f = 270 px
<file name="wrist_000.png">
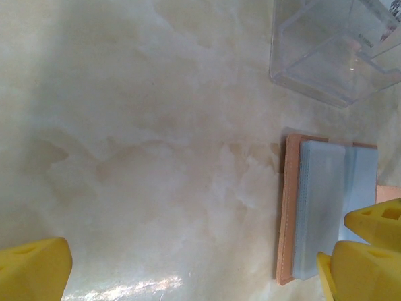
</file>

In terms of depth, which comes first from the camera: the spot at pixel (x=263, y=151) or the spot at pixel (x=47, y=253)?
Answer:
The spot at pixel (x=47, y=253)
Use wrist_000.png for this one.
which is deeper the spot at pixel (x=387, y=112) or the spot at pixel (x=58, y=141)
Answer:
The spot at pixel (x=387, y=112)
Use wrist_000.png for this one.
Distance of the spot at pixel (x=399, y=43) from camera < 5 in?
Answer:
No
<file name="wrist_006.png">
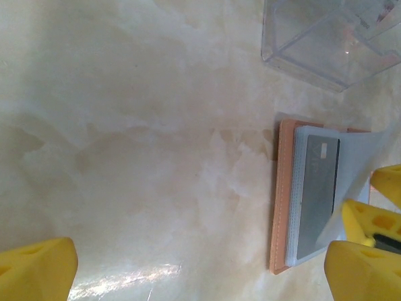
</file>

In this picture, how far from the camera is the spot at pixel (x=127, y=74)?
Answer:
4.4 in
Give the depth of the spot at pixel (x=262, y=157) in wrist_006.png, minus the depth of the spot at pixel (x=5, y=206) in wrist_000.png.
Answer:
3.1 in
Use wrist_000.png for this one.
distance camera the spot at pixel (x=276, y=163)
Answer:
7.1 in
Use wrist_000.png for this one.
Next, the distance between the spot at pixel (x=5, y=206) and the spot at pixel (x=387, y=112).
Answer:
13.9 in
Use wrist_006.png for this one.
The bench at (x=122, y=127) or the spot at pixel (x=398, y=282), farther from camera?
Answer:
The bench at (x=122, y=127)
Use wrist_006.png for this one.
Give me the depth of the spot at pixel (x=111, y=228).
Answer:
4.3 in
